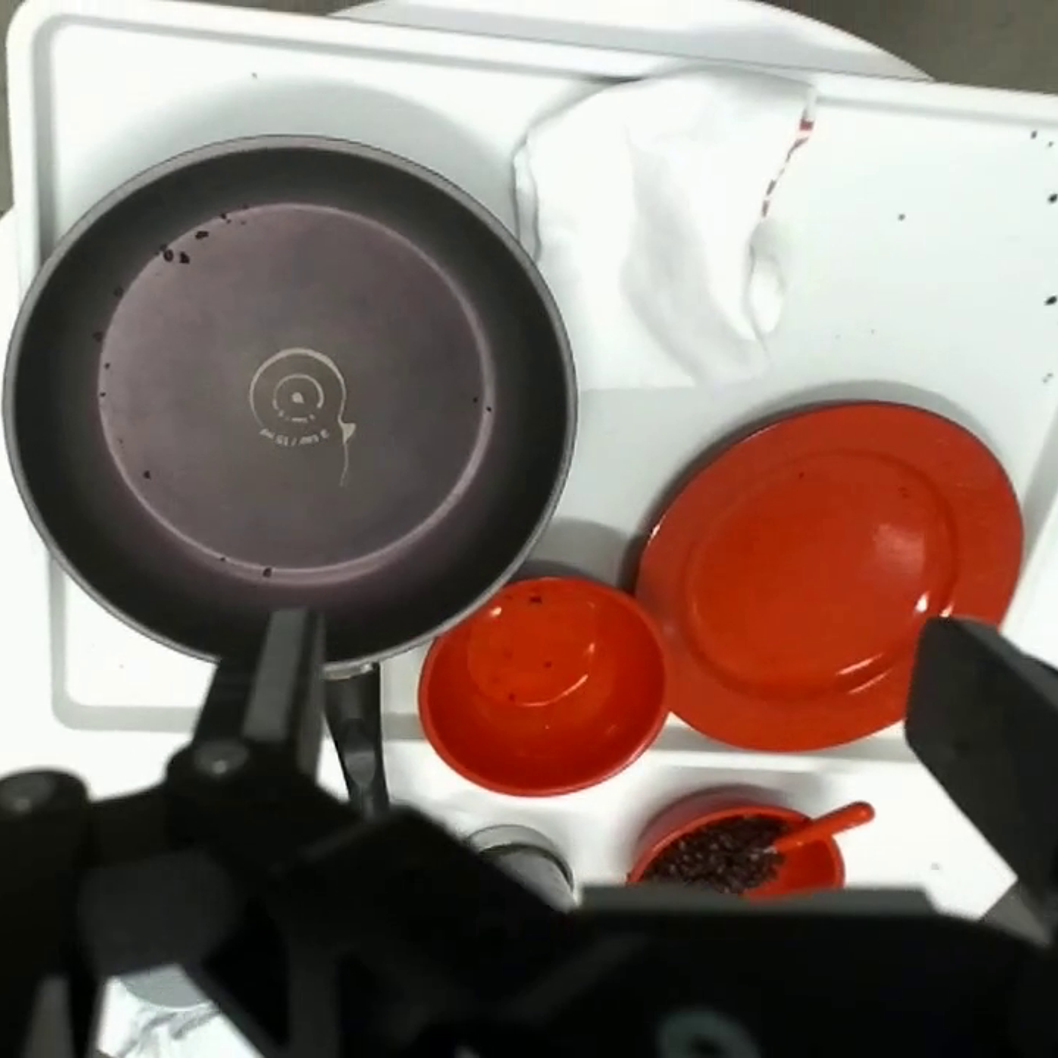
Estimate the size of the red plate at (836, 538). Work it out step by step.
Actual span ≈ 23.2 cm
Edge pixels: (660, 625), (1021, 519)
Apparent span = √((1021 - 660)² + (625 - 519)²) = 376 px
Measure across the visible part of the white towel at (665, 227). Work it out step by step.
Actual span ≈ 17.3 cm
Edge pixels: (661, 78), (671, 385)
Apparent span = √((671 - 661)² + (385 - 78)²) = 307 px
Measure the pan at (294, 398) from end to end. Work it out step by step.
Actual span ≈ 30.8 cm
Edge pixels: (71, 231), (508, 576)
Apparent span = √((508 - 71)² + (576 - 231)²) = 557 px
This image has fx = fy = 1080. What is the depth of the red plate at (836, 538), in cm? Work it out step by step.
Distance from the camera = focal length × actual span / apparent span = 1080 × 23.2 / 376 = 66.6 cm
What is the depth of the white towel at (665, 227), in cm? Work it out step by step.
Distance from the camera = focal length × actual span / apparent span = 1080 × 17.3 / 307 = 60.9 cm
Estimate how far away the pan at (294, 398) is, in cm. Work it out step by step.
Distance from the camera = focal length × actual span / apparent span = 1080 × 30.8 / 557 = 59.7 cm
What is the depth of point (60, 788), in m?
0.109
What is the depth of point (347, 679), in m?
0.688
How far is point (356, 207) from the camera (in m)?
0.592
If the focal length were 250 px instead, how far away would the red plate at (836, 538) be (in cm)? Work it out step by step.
Distance from the camera = focal length × actual span / apparent span = 250 × 23.2 / 376 = 15.4 cm
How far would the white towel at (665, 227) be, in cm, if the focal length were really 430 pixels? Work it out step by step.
Distance from the camera = focal length × actual span / apparent span = 430 × 17.3 / 307 = 24.2 cm
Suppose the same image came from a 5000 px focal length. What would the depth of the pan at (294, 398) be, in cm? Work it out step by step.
Distance from the camera = focal length × actual span / apparent span = 5000 × 30.8 / 557 = 276.5 cm
